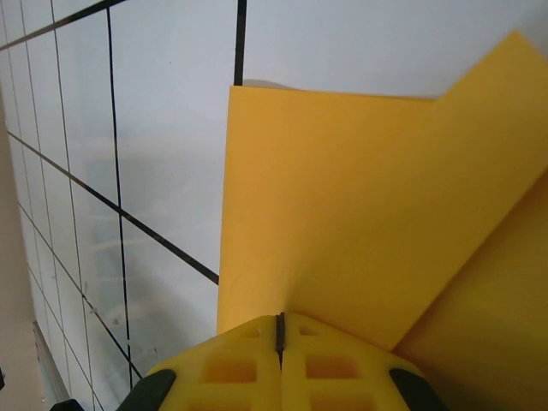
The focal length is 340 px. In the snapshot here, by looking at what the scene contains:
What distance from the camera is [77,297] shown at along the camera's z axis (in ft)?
0.972

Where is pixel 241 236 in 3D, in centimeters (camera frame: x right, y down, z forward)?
(-1.0, 0.8, 10.3)

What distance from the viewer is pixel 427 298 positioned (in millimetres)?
65

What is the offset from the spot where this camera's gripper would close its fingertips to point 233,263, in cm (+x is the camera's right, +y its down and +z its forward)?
(-1.5, -1.7, 1.6)

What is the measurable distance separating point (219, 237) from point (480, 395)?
82 millimetres

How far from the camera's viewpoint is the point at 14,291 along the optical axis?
0.542m

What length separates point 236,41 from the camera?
9.4 cm

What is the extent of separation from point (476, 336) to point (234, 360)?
4.7 centimetres

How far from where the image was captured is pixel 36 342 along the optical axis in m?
0.589

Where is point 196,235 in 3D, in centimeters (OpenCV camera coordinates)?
(-2.9, 1.0, 12.6)

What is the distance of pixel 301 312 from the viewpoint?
90mm

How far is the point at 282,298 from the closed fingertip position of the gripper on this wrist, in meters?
0.010

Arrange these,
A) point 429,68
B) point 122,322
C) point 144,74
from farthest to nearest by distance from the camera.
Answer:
point 122,322
point 144,74
point 429,68

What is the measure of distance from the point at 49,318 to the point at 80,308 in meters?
0.208

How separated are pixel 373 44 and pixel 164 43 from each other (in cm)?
8.6

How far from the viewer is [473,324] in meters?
0.060

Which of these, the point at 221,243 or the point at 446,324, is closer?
the point at 446,324

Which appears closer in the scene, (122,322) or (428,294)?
(428,294)

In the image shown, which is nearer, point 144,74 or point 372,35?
point 372,35

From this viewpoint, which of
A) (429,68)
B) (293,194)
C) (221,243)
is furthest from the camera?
(221,243)

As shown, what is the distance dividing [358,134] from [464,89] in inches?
0.82

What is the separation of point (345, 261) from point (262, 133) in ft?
0.131

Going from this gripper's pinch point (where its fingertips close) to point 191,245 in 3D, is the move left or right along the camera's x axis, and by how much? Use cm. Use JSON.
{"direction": "left", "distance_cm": 3.4}

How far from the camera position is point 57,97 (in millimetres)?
242

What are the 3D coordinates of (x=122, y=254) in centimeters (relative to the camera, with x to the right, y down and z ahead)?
(-8.6, 2.6, 19.2)

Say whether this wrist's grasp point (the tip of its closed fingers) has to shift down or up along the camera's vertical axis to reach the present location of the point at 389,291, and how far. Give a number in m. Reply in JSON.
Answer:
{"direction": "up", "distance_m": 0.017}

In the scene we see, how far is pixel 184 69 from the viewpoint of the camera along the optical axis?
0.378 ft
